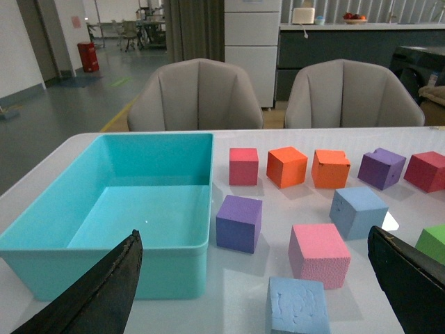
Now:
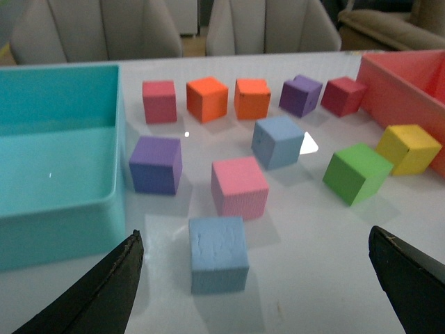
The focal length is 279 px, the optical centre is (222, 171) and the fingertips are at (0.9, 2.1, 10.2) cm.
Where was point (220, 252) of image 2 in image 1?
[300, 315]
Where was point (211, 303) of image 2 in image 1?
out of view
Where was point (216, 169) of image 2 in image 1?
[296, 232]
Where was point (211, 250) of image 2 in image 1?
[291, 311]
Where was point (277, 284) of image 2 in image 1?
out of view
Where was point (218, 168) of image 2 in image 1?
[298, 231]
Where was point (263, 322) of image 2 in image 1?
out of view
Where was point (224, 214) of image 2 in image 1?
[303, 278]
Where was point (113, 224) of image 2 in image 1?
[199, 272]
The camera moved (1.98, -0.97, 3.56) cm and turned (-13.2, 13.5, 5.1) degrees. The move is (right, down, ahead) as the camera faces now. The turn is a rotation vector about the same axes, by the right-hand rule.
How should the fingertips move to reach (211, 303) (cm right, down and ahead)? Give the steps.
In image 1: out of view, so can't triangulate
Depth by eye: about 29.3 cm
Right of the camera: about -1.2 cm
Down from the camera: about 14.1 cm
From the fingertips = (right, down, depth) - fingertips = (-1.2, 14.1, 29.3) - (0.9, 2.1, 10.2) = (-2.1, 12.0, 19.1) cm
Between the fingers? no
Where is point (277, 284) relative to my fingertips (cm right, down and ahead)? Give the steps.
In image 1: out of view, so can't triangulate
Depth by eye: about 31.3 cm
Right of the camera: about 6.3 cm
Down from the camera: about 12.9 cm
From the fingertips = (right, down, depth) - fingertips = (6.3, 12.9, 31.3) - (0.9, 2.1, 10.2) = (5.4, 10.8, 21.1) cm
Between the fingers? no
